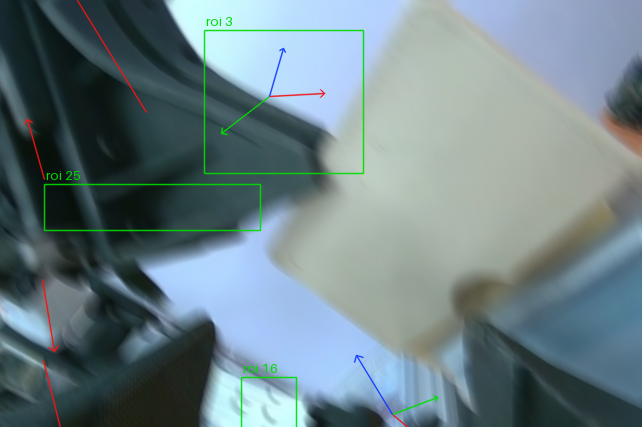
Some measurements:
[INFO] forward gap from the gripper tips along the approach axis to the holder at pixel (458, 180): 1.4 centimeters.
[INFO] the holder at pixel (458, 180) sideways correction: 2.9 centimeters to the right.
